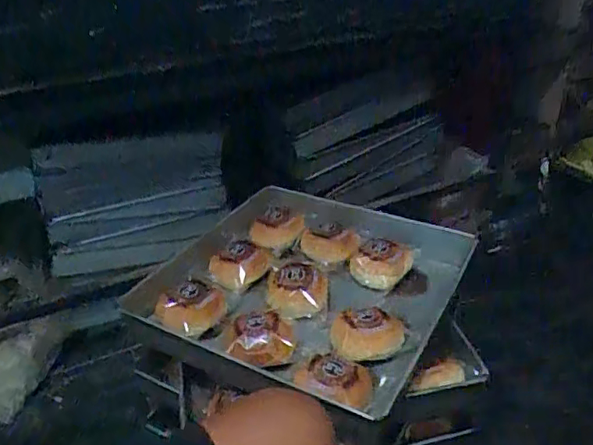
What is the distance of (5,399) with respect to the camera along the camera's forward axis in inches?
45.91

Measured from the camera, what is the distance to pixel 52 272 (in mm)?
1305

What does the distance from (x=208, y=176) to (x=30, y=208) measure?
0.471 meters

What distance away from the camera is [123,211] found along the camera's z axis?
1314 millimetres

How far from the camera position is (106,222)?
131.3 cm

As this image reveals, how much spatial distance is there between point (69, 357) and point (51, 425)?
142mm

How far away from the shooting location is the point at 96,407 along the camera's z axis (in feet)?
3.774

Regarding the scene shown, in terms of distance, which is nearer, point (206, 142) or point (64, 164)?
point (206, 142)

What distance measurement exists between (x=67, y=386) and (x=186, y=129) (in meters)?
0.601

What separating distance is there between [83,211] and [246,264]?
600mm

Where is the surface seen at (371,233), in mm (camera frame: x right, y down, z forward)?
(129, 20, 973)

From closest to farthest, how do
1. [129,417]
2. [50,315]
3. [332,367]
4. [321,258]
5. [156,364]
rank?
[332,367], [156,364], [321,258], [129,417], [50,315]

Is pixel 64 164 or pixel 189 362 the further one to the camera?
pixel 64 164

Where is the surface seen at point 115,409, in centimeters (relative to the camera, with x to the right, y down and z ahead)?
(-36.9, 38.2, 114.6)

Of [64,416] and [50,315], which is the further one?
[50,315]

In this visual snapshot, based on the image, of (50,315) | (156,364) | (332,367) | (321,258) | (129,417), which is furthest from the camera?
(50,315)

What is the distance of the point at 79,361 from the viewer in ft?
3.954

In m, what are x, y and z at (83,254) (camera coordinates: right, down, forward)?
(-0.492, 0.073, 1.298)

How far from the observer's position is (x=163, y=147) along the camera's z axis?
1.265 meters

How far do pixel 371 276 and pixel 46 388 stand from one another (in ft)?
2.472

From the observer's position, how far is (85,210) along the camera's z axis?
1325mm

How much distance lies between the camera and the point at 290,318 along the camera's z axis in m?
0.814

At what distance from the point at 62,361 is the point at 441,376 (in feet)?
2.771
